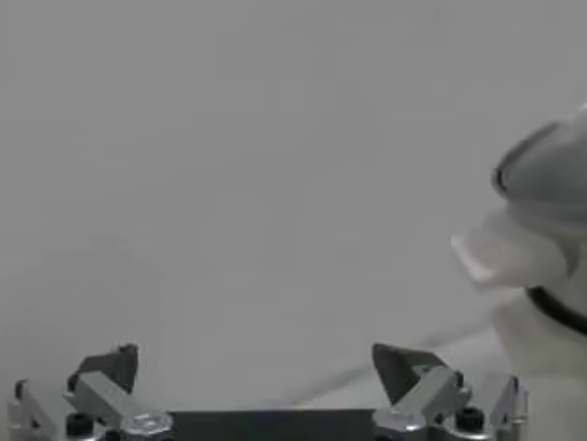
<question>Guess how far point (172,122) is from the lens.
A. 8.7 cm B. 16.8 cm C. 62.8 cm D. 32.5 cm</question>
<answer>C</answer>
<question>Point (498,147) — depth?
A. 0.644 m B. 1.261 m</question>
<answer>A</answer>
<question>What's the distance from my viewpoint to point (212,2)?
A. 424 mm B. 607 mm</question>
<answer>B</answer>
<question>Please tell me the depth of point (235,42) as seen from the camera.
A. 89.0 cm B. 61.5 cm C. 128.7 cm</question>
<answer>B</answer>
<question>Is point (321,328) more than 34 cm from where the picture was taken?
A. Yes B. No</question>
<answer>A</answer>
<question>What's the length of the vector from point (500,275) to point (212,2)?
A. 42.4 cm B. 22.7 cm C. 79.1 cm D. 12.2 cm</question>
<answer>A</answer>
